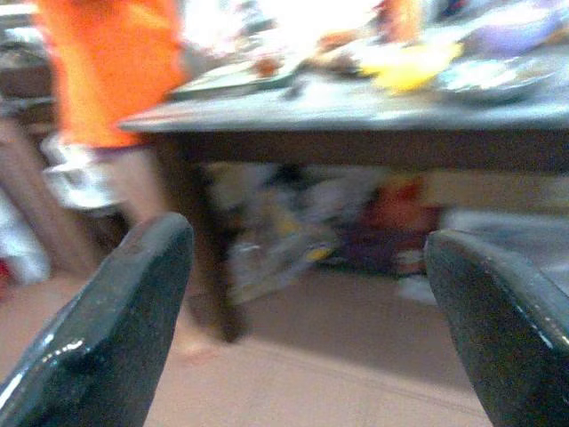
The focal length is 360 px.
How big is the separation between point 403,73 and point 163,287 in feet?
1.924

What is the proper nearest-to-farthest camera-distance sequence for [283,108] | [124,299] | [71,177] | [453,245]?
[124,299] → [453,245] → [283,108] → [71,177]

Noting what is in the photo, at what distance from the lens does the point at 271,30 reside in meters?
0.880

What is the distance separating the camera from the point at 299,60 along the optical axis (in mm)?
902

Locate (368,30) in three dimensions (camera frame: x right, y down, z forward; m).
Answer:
(0.211, -0.471, 0.935)

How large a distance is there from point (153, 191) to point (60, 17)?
15.67 inches

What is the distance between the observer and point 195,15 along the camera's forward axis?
115.9 centimetres

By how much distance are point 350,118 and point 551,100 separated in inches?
10.17

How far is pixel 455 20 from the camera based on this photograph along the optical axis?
3.007 ft

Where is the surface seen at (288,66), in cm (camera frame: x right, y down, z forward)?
(0.2, -33.9, 84.1)

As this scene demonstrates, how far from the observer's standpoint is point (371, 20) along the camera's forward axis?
3.008 ft

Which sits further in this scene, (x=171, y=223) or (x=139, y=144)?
(x=139, y=144)

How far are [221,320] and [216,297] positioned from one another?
9.7 cm

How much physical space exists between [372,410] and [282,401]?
0.740 feet

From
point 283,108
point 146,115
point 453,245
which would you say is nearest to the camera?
point 453,245

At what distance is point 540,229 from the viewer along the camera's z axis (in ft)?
2.978

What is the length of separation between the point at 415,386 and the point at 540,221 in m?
0.525

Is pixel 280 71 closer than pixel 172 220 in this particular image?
No

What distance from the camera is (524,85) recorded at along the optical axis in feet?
1.485

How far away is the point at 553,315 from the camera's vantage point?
0.060 metres

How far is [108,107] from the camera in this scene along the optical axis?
0.772 meters

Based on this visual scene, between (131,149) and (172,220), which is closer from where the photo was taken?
(172,220)

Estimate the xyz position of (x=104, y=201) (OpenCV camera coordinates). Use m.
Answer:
(-0.538, -0.029, 1.051)
